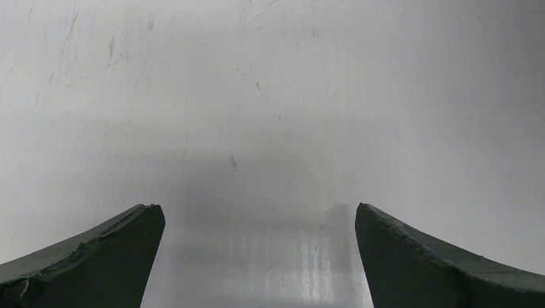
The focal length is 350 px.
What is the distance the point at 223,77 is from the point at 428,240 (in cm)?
14.0

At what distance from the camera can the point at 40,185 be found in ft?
0.57

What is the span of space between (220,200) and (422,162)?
10.7 cm

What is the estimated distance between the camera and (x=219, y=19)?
0.21 metres

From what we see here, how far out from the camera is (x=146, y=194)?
0.569 feet

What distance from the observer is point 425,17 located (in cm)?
21.6

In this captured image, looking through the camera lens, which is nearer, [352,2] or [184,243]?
[184,243]

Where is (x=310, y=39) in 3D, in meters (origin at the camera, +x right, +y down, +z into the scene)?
(0.023, -0.067, 0.208)

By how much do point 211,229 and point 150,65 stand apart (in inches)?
4.05

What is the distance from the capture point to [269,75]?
19.9 cm

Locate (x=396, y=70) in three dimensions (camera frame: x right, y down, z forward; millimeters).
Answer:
(71, -48, 202)

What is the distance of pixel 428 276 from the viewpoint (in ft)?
0.28

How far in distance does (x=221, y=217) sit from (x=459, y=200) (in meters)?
0.12

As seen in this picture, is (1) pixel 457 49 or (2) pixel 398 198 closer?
(2) pixel 398 198

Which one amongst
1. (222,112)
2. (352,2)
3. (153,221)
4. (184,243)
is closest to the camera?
(153,221)

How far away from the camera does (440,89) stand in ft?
0.65

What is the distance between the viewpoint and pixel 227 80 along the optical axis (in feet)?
0.65

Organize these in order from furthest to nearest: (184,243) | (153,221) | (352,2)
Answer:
(352,2) → (184,243) → (153,221)

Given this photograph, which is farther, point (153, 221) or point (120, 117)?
point (120, 117)

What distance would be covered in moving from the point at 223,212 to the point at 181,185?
0.087 ft

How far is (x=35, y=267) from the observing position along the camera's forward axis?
0.245 feet

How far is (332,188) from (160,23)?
5.65 inches

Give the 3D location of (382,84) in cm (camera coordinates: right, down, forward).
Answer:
(6.2, -3.9, 19.9)
